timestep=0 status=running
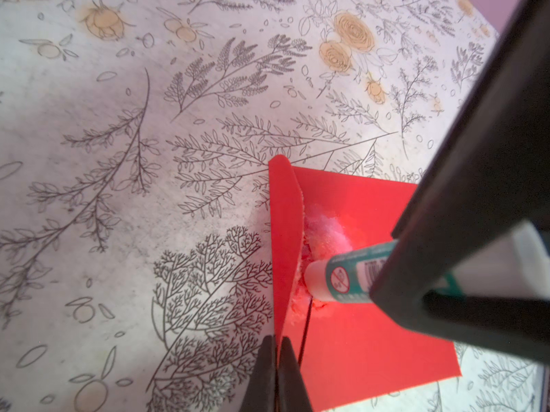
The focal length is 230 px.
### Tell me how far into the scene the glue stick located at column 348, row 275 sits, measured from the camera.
about 8.2 cm

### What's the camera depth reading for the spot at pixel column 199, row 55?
about 13.3 cm

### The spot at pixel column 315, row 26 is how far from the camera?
about 17.4 cm

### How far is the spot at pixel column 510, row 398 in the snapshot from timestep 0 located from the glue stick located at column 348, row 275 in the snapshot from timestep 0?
about 15.0 cm

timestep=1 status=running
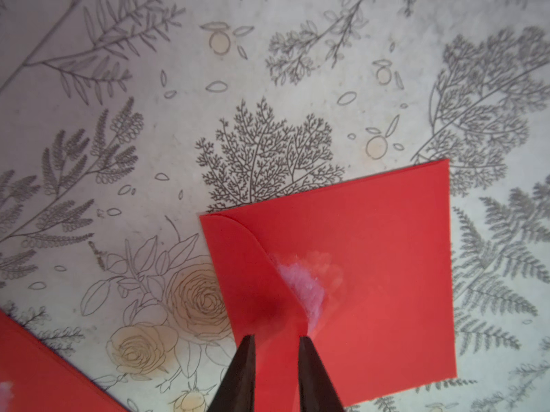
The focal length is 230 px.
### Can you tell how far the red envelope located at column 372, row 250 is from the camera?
about 10.4 cm

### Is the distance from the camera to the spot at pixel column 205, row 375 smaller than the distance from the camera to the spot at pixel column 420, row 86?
no

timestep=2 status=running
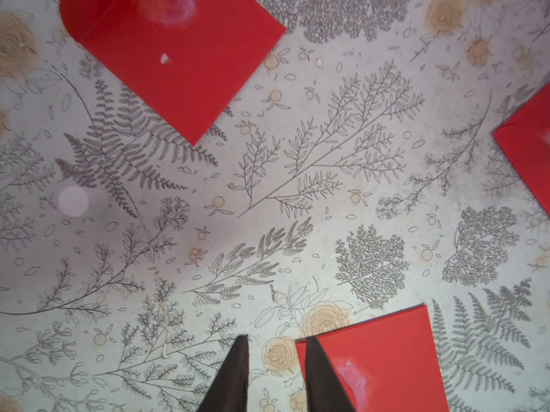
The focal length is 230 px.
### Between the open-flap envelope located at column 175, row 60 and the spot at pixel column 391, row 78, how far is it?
about 16.2 cm

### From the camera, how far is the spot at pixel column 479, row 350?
about 17.7 cm

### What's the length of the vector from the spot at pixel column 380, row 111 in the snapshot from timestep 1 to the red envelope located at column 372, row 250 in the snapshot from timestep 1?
about 5.6 cm

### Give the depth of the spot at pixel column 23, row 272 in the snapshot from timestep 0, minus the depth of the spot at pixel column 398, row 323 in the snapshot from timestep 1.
-2.9 cm

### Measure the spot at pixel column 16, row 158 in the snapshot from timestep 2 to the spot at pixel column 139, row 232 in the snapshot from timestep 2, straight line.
about 10.1 cm

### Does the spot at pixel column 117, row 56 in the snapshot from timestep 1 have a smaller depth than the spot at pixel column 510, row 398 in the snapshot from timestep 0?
yes

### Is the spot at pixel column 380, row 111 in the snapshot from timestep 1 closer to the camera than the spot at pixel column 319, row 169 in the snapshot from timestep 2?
yes

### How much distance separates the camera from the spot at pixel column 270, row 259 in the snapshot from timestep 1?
about 10.2 cm

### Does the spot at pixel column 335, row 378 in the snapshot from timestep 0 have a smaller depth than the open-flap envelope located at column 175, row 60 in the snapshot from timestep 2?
yes

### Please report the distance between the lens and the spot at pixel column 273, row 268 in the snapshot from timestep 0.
about 10.7 cm

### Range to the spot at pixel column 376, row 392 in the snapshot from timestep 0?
about 10.5 cm

